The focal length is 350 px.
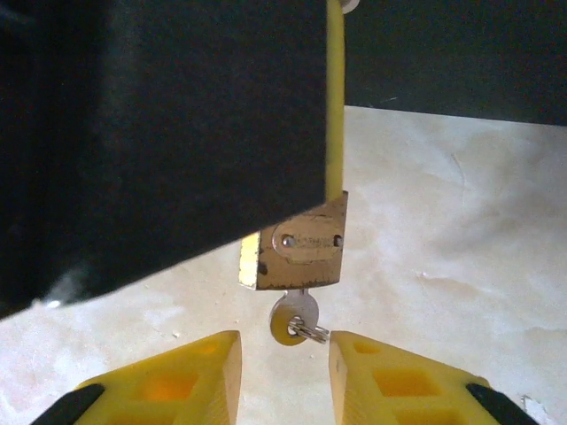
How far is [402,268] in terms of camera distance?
0.414ft

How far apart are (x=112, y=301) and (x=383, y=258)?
10.3cm

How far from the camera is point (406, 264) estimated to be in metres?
0.127

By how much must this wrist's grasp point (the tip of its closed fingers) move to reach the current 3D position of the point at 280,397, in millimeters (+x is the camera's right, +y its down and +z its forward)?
(-2, 27, 26)

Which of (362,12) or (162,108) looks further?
(362,12)

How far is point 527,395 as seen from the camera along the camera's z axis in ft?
0.374

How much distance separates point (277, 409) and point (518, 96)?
0.141 metres

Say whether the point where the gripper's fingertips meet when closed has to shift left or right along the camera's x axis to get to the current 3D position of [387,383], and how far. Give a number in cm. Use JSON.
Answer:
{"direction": "right", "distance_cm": 2.1}

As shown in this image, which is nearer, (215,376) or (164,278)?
(215,376)

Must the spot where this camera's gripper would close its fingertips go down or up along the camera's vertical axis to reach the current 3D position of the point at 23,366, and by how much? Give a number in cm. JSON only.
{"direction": "down", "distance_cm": 2.0}

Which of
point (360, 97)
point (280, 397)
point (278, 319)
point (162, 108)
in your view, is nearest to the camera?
point (162, 108)

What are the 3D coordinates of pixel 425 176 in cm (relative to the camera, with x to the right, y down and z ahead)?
(5.5, -1.5, 13.4)

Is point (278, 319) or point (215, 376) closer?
point (215, 376)

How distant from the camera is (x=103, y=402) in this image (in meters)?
0.059

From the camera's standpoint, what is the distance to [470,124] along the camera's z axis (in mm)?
137

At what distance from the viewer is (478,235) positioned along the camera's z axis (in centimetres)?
12.7

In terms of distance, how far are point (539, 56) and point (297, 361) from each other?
5.08 inches

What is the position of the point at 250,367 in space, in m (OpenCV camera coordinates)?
(-0.012, 0.053, 0.122)

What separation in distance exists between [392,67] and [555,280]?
95 mm

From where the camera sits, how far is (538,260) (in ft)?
0.405

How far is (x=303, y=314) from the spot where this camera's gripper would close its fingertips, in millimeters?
10

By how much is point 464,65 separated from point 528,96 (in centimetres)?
3.0

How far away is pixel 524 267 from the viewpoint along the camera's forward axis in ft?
0.405

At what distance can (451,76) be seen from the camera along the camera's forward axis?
124 mm

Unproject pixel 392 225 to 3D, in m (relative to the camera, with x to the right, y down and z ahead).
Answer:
(0.040, 0.003, 0.130)

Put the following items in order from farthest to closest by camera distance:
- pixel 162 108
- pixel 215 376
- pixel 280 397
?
pixel 280 397
pixel 215 376
pixel 162 108

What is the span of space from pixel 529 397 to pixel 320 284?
0.284 ft
